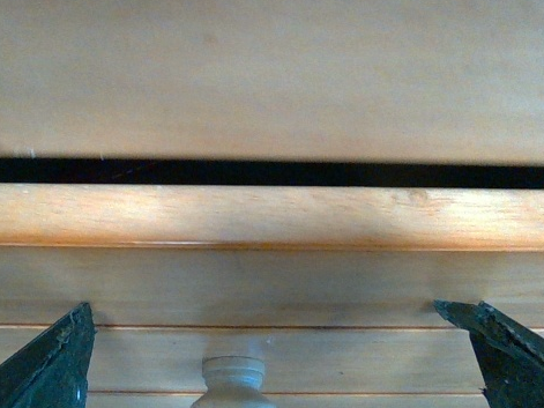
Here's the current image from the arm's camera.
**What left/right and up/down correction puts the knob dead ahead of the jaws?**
Left: 0.8 centimetres / down: 2.1 centimetres.

